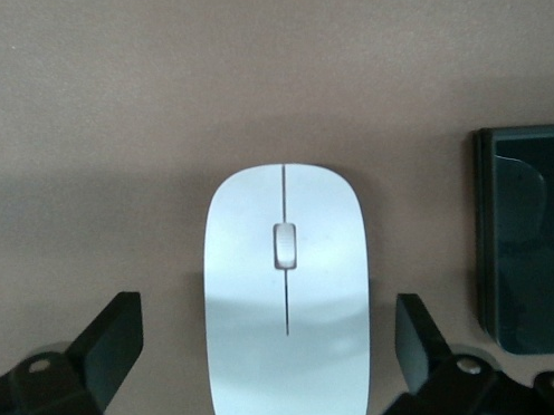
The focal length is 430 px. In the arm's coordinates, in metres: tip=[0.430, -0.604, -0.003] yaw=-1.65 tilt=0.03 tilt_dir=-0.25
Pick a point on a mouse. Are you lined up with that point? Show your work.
Mouse: at (286, 276)
Going straight down, the gripper lands at: (269, 318)
Error right in the image ≈ 0.008 m
Error up in the image ≈ 0.023 m
Image right, in the arm's axes = (cos(yaw), sin(yaw)) = (cos(-1.65), sin(-1.65)) = (-0.079, -0.997)
Image up, in the arm's axes = (-sin(yaw), cos(yaw)) = (0.997, -0.079)
Move = error right × image right + error up × image up = 0.008 × (-0.079, -0.997) + 0.023 × (0.997, -0.079) = (0.022, -0.010) m
Target = tip + move = (0.430, -0.604) + (0.022, -0.010) = (0.452, -0.614) m
Distance to move = √(0.022² + (-0.010)²) = 0.024 m
Lined up (within 0.02 m)? 0.024 ≥ 0.02, so no
